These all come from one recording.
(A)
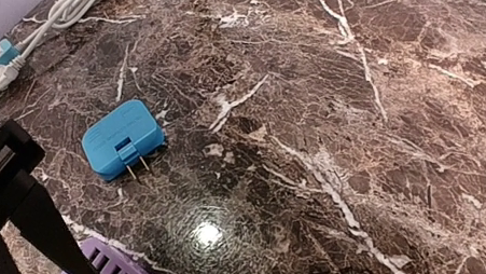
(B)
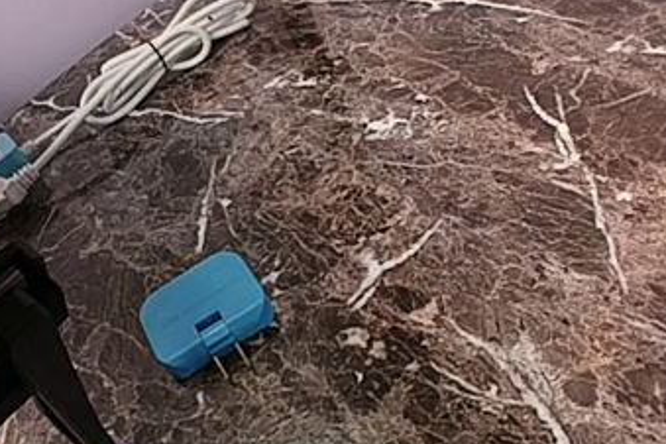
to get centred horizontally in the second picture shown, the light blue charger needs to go right.
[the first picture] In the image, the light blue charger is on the left.
